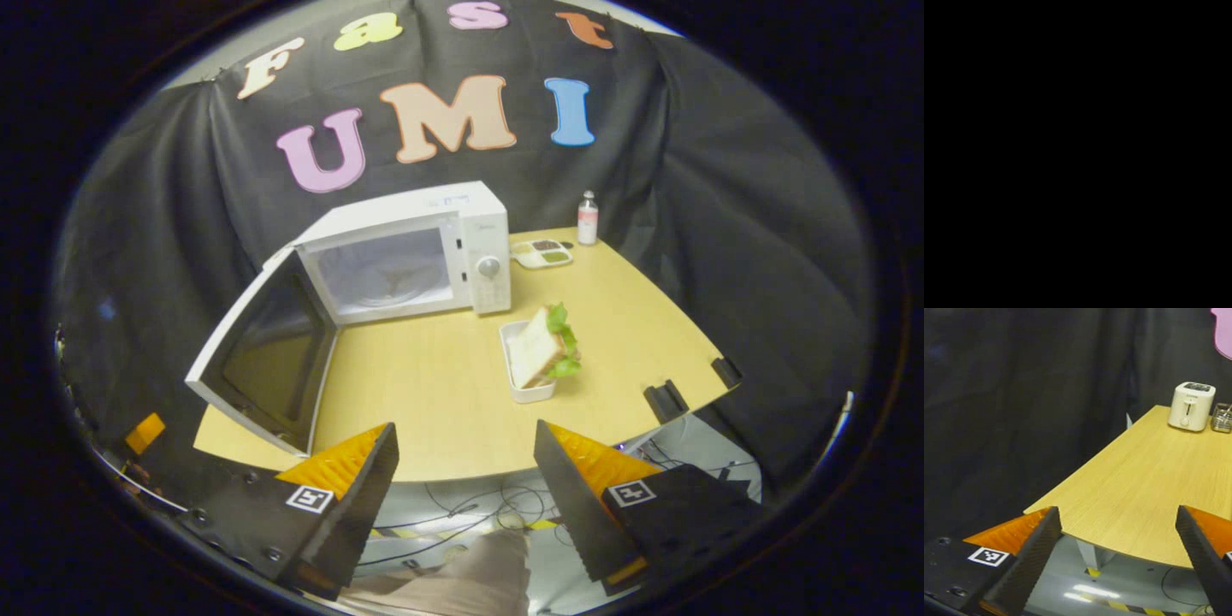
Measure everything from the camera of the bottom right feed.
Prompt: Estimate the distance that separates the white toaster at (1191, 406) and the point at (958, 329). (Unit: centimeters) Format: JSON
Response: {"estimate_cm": 64.9}

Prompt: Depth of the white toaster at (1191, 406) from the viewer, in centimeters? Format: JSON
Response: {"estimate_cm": 58.5}

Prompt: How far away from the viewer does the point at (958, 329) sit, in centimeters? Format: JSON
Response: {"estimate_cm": 31.6}

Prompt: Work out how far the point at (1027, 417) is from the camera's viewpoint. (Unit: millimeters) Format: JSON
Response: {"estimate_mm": 555}

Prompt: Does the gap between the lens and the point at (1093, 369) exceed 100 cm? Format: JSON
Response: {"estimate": false}

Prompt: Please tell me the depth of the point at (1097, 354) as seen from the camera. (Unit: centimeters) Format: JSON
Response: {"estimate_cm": 64.2}

